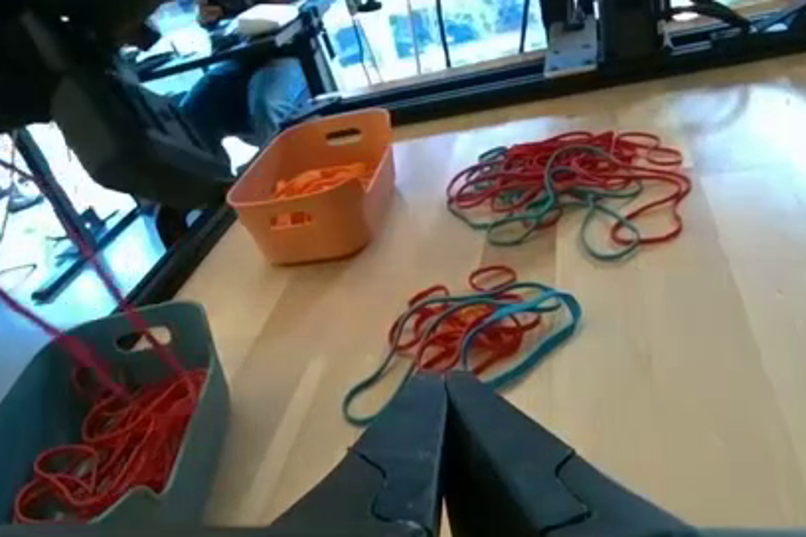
Vertically in the image, from the orange basket seen at (309,228) to the blue basket seen at (36,419): up or down?
Down
Seen in this image, does the gripper lie left or right of the blue basket seen at (36,419)?
Right
Direction check: does moving the blue basket seen at (36,419) to the orange basket seen at (309,228) mean going left or right in the image?
Right
